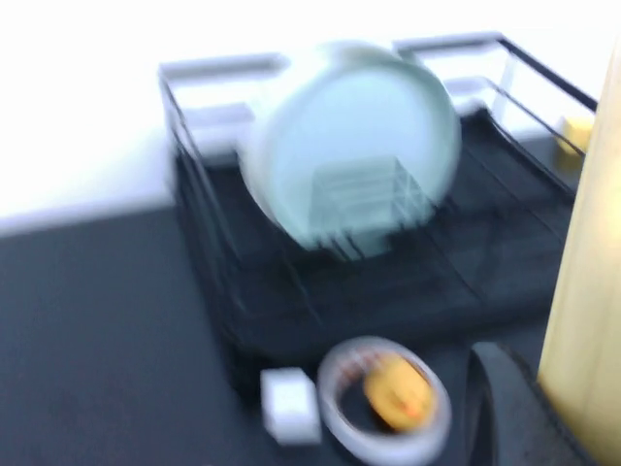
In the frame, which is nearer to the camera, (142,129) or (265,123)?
(265,123)

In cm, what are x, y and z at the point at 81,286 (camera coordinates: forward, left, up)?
(57.4, 21.9, -4.5)

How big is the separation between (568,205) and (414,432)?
35.2cm

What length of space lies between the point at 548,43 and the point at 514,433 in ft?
2.604

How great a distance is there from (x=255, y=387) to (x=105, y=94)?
1.176 feet

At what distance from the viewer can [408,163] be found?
0.566 meters

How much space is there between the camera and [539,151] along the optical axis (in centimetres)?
77.9

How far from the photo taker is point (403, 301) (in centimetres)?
53.7

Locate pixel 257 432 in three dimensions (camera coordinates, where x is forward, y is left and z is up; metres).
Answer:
(0.452, 0.038, -0.147)

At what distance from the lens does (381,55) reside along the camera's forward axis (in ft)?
1.621

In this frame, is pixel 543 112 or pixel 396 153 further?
pixel 543 112

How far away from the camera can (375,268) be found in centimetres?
57.1

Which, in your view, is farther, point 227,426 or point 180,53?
point 180,53

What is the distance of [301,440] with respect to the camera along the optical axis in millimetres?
447

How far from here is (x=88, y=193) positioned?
0.692m

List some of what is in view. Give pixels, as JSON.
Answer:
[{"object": "plate", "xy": [586, 291]}]

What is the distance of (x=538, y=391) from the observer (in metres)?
0.092

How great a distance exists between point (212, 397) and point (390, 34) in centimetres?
46.0
